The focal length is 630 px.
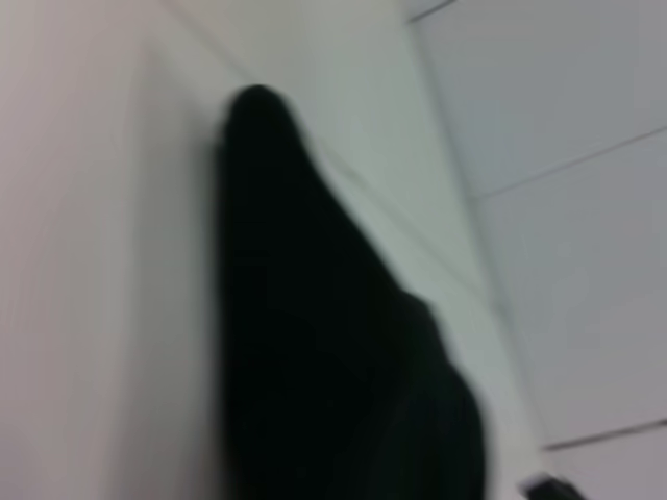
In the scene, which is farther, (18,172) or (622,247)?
(622,247)

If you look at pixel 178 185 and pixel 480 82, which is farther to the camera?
pixel 480 82

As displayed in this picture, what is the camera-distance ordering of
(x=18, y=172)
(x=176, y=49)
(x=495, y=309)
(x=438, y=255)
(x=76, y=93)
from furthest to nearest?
(x=495, y=309) → (x=438, y=255) → (x=176, y=49) → (x=76, y=93) → (x=18, y=172)

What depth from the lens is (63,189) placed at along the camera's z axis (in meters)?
0.23

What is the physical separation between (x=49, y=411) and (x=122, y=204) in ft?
0.31

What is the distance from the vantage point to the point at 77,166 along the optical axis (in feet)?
0.79

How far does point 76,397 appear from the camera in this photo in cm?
20.2

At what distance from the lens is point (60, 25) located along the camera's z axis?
264 mm

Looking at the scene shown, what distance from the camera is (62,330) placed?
20.6cm

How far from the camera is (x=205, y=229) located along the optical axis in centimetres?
30.6

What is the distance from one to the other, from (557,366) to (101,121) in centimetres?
76.3

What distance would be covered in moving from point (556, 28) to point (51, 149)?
96.7 cm

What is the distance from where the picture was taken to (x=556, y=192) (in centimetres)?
94.4

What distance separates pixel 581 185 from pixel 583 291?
0.16m

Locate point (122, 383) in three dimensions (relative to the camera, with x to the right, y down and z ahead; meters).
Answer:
(-0.070, 0.045, 0.221)

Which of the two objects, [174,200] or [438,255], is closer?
[174,200]

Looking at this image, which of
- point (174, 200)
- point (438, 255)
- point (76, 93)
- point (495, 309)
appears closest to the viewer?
point (76, 93)

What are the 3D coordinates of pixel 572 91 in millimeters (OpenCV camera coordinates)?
(375, -249, 976)

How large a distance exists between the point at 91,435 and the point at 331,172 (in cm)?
35.9

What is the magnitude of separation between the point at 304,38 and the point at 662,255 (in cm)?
56.9

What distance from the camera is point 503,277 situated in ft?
3.10

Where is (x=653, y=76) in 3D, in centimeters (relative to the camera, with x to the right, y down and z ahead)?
(47.2, -25.6, 92.2)

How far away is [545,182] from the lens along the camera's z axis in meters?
0.96
